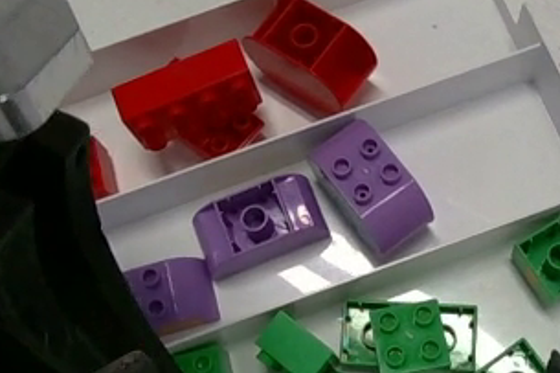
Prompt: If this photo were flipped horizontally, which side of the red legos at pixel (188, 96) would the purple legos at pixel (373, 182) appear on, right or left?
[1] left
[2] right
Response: 1

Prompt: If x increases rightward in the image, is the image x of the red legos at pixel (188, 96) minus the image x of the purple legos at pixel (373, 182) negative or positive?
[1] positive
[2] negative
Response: 2

